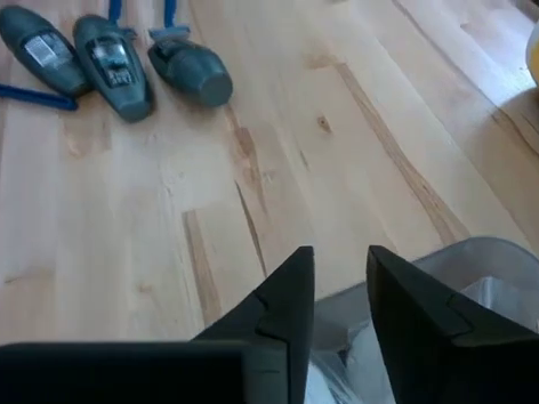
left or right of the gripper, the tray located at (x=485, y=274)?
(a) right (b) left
(a)
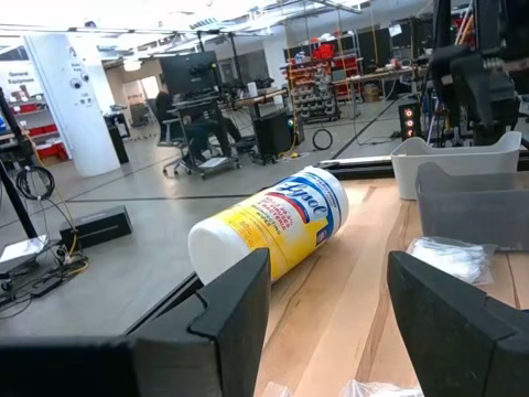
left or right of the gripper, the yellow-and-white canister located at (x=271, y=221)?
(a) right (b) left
(b)
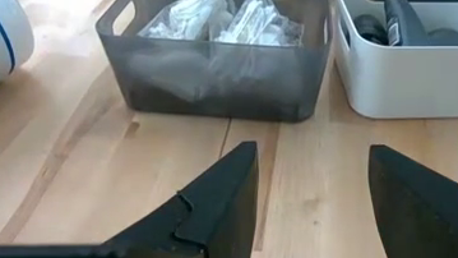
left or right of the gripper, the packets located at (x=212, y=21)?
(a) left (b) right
(a)
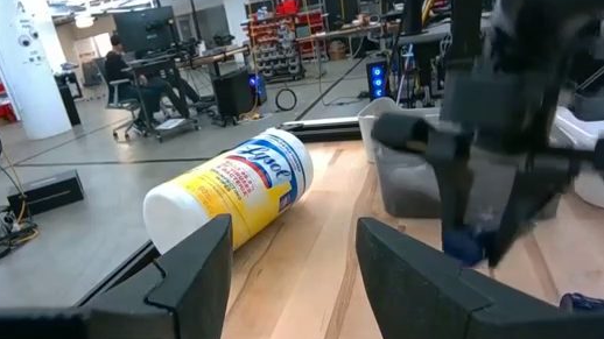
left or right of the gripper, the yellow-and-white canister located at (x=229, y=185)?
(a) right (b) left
(b)
